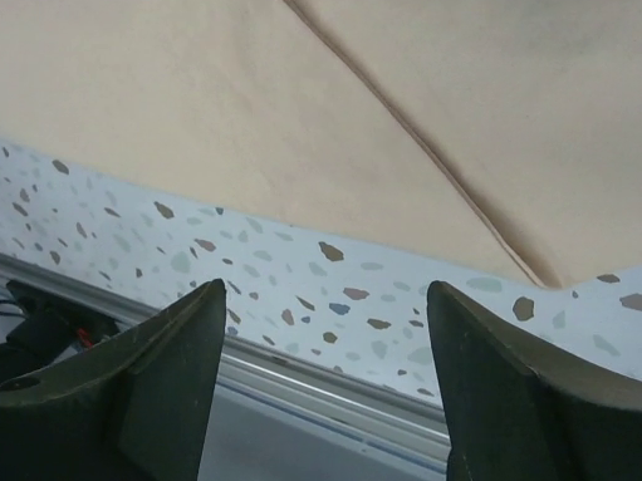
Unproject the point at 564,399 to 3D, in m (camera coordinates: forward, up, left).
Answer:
(0.063, -0.020, -0.031)

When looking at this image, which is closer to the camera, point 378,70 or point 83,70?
point 378,70

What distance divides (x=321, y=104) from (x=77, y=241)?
36.9 cm

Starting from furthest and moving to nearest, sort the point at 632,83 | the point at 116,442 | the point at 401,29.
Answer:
the point at 401,29 > the point at 632,83 > the point at 116,442

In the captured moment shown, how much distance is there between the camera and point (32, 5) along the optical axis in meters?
0.294

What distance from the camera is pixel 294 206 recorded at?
0.980 ft

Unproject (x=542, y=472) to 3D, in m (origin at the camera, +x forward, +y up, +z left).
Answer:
(0.069, -0.033, -0.031)

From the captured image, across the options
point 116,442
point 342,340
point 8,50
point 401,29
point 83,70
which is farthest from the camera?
point 342,340

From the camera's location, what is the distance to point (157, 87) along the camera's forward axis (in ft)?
0.916

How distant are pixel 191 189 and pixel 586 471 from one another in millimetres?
293

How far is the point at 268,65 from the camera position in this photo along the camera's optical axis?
9.85 inches

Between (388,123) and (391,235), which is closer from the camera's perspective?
(388,123)

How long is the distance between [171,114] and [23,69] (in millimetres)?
128

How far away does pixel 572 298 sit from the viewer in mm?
272

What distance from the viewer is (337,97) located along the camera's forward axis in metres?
0.253

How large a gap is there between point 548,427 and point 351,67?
0.208 meters

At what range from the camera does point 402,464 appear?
0.479 m

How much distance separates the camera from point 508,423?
0.269ft

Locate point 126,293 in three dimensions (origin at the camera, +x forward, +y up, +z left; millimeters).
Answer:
(539, -57, 211)

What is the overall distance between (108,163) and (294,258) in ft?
0.479

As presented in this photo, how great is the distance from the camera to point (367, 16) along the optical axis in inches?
8.92

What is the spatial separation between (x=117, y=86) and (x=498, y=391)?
0.283 meters
